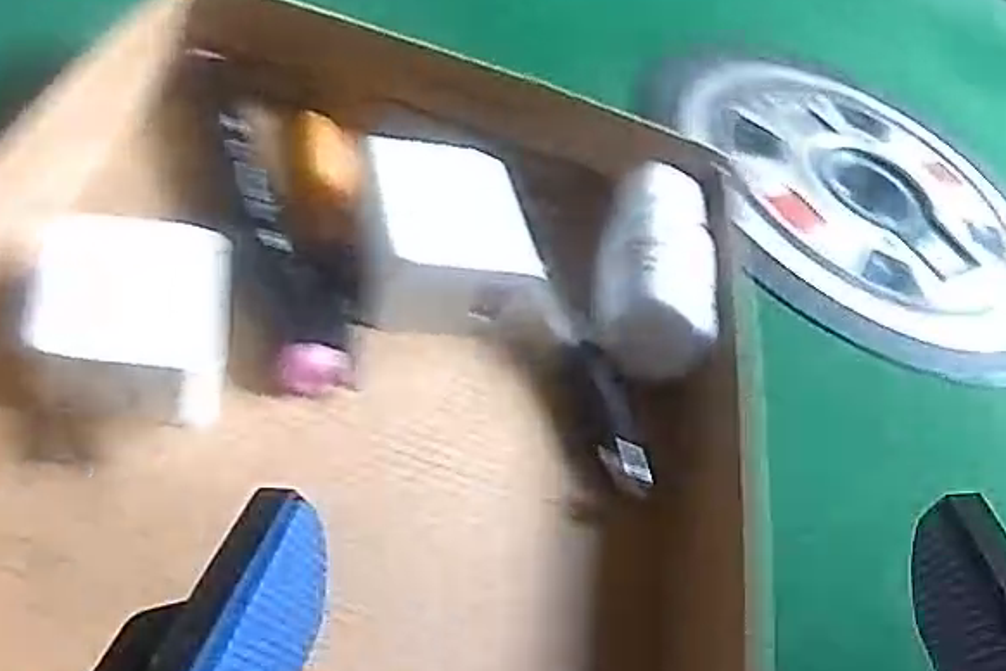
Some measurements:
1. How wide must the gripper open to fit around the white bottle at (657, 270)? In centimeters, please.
Probably around 3.4 cm.
